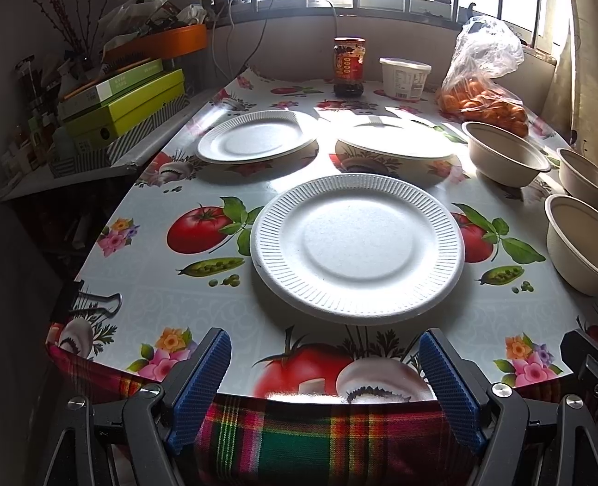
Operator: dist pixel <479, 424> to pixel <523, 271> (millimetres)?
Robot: It comes to 207 mm.
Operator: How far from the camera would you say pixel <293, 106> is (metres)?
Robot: It's 0.513 m away.
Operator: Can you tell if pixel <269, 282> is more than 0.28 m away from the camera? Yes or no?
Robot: no
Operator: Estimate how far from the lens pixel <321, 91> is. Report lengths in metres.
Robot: Approximately 0.605 m.
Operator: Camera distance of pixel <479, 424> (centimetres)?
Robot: Around 5.5 cm.
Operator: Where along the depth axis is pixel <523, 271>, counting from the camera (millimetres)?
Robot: It's roughly 194 mm from the lens.
